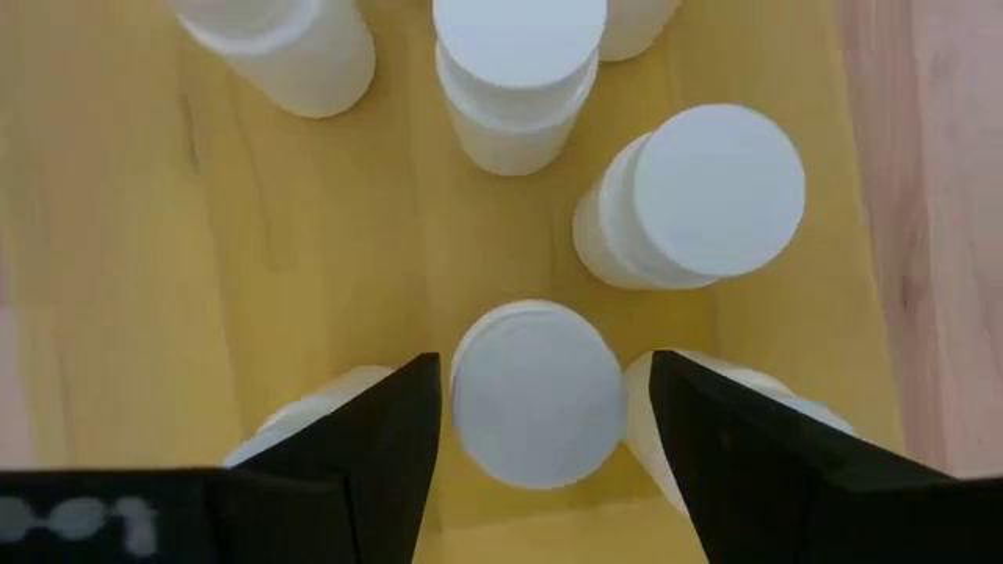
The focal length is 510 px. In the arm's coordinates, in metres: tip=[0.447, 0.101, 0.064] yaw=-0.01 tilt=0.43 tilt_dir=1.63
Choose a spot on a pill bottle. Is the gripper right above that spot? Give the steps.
Pill bottle: pixel (535, 390)
Where the gripper would land: (552, 376)
Offset right in the picture ≈ -0.004 m
Offset up in the picture ≈ -0.002 m
Picture right, in the arm's axes = (cos(yaw), sin(yaw)) = (cos(-0.01), sin(-0.01)) = (1.000, -0.010)
Picture up, in the arm's axes = (-sin(yaw), cos(yaw)) = (0.010, 1.000)
Move = offset right × picture right + offset up × picture up = -0.004 × (1.000, -0.010) + (-0.002) × (0.010, 1.000) = (-0.004, -0.002) m
New position = tip + move = (0.447, 0.101) + (-0.004, -0.002) = (0.443, 0.099) m
Distance to move = √((-0.004)² + (-0.002)²) = 0.004 m
Lined up (within 0.02 m)? 0.004 < 0.02, so yes
